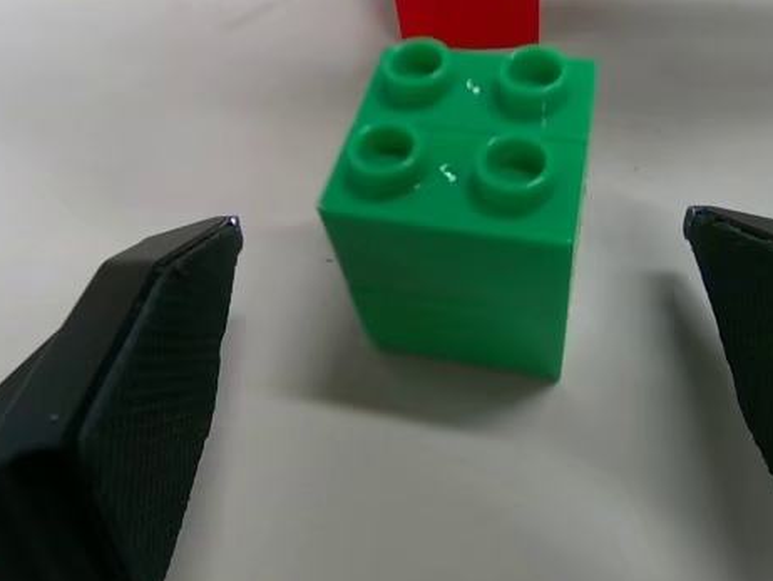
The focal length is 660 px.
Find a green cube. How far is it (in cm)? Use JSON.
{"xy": [449, 208], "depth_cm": 8.5}
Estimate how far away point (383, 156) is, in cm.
9.3
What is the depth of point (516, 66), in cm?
9.7
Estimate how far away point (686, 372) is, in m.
0.102
